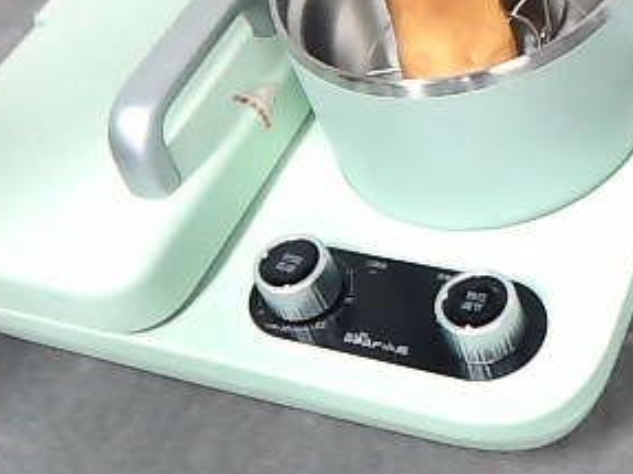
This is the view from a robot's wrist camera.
Q1. Are the camera and pixel (126, 356) separated by more than 81 centimetres? True or false?
A1. False.

Q2. Are the camera and pixel (20, 126) separated by more than 100 centimetres? True or false?
A2. False.

Q3. Are the camera and pixel (137, 16) separated by more than 100 centimetres? True or false?
A3. False.

Q4. Are the camera and pixel (517, 131) separated by more than 62 centimetres? True or false?
A4. False.

Q5. Are the camera and pixel (234, 184) separated by more than 100 centimetres? True or false?
A5. False.

Q6. Are the camera and pixel (495, 338) separated by more than 21 centimetres? True or false?
A6. True.

